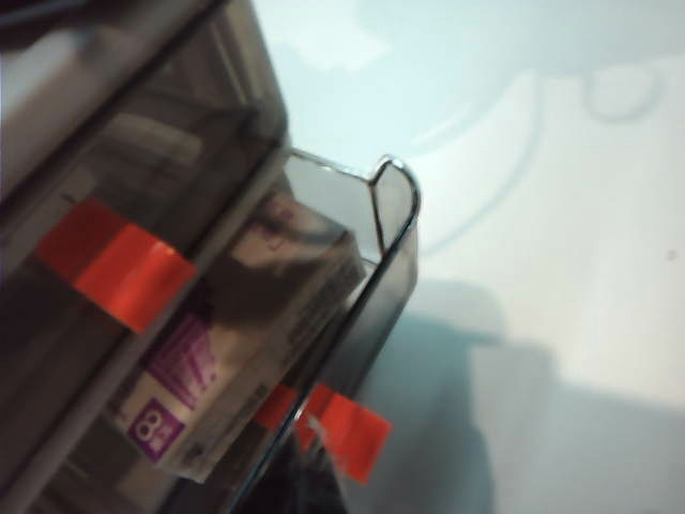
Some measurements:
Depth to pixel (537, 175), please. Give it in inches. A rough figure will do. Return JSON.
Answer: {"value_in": 10}
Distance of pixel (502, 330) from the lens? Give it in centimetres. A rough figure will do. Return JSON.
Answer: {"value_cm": 20}
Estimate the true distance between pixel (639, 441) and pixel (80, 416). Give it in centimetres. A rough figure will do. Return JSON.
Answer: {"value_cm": 18}
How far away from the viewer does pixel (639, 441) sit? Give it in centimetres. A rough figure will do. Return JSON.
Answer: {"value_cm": 18}
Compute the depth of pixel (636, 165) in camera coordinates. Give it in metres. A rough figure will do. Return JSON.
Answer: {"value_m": 0.24}
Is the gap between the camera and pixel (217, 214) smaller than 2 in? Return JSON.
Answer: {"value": false}
